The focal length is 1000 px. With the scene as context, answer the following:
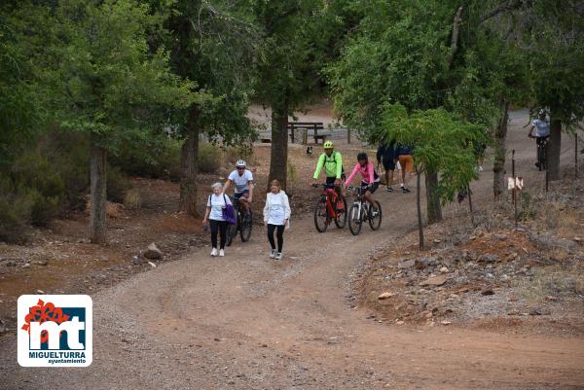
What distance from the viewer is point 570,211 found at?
2159 cm

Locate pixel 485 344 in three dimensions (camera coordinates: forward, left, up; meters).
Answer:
(12.23, -2.37, -1.84)

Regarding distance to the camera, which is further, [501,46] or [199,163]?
[199,163]

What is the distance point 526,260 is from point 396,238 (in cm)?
539

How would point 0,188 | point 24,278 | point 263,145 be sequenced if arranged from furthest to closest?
1. point 263,145
2. point 0,188
3. point 24,278

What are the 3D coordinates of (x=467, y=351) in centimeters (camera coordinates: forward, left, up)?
(1194, -210, -188)

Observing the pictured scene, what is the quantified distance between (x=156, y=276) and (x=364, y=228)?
6.91m

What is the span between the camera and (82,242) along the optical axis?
2017 centimetres

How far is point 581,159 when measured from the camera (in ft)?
117

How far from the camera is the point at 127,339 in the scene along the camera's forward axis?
503 inches

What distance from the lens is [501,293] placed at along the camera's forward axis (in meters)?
14.5

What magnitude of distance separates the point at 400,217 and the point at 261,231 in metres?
3.71

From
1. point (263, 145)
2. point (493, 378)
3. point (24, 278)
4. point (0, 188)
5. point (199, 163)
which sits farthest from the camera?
point (263, 145)

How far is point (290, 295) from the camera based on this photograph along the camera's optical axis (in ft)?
52.4

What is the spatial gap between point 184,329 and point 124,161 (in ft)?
54.0

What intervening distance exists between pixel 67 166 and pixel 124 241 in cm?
445

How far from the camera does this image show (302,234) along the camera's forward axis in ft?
73.2

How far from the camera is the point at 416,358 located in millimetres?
11750

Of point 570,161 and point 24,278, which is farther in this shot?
point 570,161

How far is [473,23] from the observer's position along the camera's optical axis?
21500 millimetres

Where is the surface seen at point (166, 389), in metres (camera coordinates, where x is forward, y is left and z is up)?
(10.64, 1.34, -2.08)

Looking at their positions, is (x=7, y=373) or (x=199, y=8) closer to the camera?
(x=7, y=373)

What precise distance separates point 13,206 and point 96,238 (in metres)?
2.02
